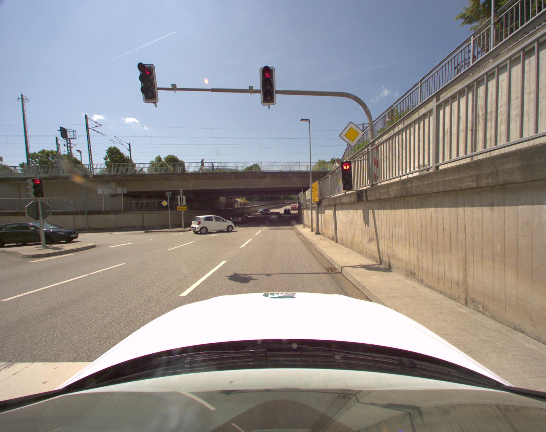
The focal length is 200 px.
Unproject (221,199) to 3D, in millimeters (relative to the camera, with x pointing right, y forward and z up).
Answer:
(-13462, 49803, 3769)

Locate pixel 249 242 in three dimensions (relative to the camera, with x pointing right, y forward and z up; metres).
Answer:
(-1.53, 11.32, -1.52)

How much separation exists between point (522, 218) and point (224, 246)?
962cm

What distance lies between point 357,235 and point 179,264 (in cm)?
599

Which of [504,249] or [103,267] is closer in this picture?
[504,249]

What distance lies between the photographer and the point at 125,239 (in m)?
13.9

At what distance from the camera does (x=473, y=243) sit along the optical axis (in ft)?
9.13

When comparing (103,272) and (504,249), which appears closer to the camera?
(504,249)

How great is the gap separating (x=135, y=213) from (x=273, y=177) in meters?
17.1

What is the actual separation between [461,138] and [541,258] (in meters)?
1.77

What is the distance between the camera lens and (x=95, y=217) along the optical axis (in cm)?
2217

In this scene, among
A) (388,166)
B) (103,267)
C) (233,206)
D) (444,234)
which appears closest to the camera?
(444,234)

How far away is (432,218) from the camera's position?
3.50 metres

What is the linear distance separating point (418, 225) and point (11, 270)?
1104cm

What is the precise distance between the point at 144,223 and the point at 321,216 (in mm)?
22296

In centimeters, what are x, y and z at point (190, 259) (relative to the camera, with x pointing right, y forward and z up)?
(-301, 714, -155)

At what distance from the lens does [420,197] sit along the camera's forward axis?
3.73 meters

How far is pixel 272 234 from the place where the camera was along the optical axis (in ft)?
51.3

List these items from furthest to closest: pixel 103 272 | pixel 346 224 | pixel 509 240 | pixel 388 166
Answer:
pixel 346 224 > pixel 103 272 > pixel 388 166 > pixel 509 240

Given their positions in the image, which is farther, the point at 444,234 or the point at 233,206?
the point at 233,206

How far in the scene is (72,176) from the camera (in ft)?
72.8

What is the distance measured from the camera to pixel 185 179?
25.7m

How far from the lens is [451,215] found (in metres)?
3.10
